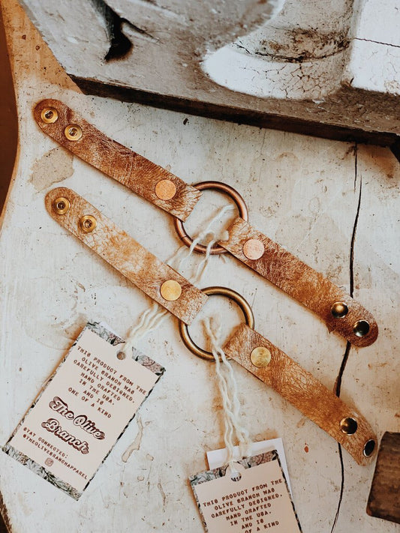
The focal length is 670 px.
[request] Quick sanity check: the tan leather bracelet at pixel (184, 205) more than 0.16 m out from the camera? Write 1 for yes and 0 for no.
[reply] 1
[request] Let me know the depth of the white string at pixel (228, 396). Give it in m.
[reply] 0.364
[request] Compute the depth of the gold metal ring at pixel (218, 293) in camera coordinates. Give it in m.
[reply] 0.367
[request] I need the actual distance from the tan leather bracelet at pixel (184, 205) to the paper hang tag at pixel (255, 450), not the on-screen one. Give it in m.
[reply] 0.138
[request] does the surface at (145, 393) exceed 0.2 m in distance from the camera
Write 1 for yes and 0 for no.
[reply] 1
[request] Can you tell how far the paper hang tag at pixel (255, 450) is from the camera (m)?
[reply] 0.361
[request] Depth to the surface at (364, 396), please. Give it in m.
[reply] 0.364
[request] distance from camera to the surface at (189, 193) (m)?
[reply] 0.366
